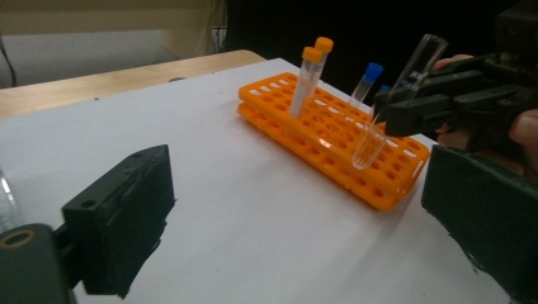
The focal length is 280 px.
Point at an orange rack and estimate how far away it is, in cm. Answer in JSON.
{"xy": [330, 134], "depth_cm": 33.3}
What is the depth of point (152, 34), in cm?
225.4
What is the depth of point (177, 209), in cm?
26.2
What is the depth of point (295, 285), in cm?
23.1
